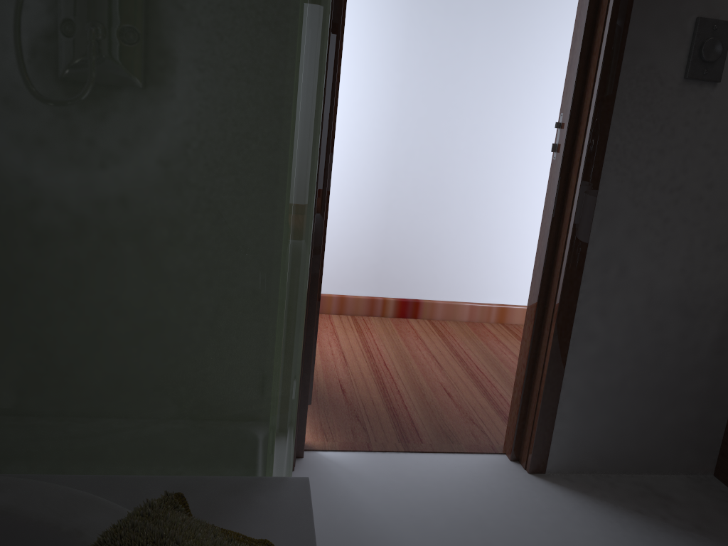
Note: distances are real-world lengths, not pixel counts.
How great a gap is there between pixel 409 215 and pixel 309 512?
254 centimetres

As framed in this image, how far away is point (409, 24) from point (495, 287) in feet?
4.86

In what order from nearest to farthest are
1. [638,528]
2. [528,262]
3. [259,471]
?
1. [259,471]
2. [638,528]
3. [528,262]

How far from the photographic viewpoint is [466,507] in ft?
5.93

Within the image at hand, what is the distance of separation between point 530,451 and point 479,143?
183 cm

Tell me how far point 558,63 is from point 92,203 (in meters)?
2.95

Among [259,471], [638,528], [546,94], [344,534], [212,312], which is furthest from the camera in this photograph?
[546,94]

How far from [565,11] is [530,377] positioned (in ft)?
7.02

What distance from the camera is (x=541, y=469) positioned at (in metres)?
2.03

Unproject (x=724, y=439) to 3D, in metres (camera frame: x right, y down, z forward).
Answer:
(1.20, 0.55, 2.09)

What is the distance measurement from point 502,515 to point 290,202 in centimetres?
125

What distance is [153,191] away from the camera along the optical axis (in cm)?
93

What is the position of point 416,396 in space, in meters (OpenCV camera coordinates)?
(0.21, 0.49, 2.51)

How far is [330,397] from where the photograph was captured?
2415mm

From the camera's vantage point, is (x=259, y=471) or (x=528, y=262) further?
(x=528, y=262)

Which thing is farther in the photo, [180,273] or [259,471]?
[259,471]

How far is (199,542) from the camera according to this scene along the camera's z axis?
2.60 feet

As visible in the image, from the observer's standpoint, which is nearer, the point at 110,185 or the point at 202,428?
the point at 110,185

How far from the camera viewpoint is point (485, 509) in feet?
5.93

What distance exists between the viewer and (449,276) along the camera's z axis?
351 centimetres

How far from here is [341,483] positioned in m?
1.86

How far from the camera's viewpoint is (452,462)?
2.04m

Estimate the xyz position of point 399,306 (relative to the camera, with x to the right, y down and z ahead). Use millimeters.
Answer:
(194, 183, 3482)
